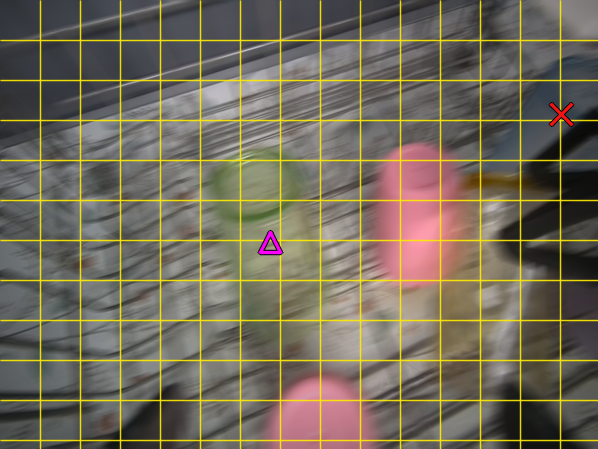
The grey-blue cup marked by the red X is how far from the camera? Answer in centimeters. 25.9
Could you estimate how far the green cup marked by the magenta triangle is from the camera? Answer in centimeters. 22.5
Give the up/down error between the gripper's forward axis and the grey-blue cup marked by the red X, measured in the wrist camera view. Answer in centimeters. 2.1 up
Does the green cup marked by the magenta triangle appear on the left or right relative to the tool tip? left
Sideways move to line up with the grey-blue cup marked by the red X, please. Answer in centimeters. 16.1 to the right
